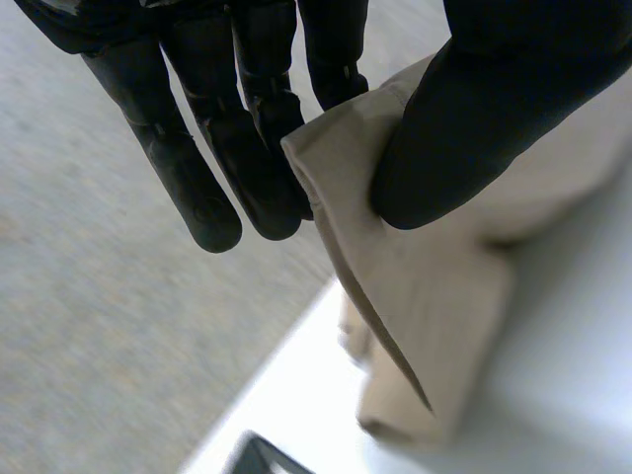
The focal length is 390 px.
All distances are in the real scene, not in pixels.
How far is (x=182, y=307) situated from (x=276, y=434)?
25.8 centimetres

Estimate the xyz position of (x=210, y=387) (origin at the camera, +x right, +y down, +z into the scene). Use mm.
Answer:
(-161, 224, 586)

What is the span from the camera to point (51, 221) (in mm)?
535

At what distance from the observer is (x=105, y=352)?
544 millimetres

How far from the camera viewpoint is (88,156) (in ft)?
1.83

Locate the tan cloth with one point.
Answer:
(415, 296)

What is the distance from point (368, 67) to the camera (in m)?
0.72

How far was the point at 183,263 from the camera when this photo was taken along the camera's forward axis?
0.59 meters

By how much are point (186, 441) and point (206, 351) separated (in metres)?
0.13

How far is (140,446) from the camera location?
1.800 feet

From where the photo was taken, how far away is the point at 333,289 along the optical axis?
0.62 meters

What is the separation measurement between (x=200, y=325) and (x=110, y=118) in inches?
13.25

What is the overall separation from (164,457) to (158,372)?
0.12m

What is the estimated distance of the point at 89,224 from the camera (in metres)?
0.55

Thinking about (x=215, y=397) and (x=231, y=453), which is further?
(x=215, y=397)

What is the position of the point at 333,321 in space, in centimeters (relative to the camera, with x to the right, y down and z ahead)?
(2.2, 10.8, 51.8)
